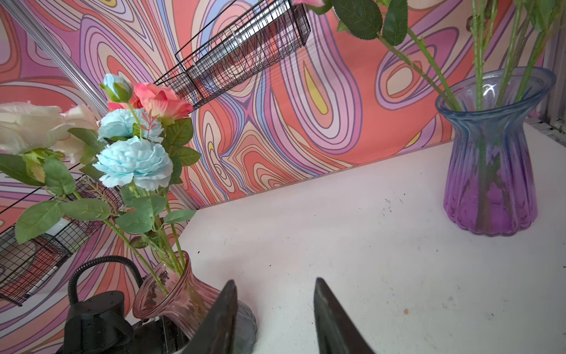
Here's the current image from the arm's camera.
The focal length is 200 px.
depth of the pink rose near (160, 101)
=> 0.303 metres.
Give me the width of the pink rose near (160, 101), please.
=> 0.052 metres.
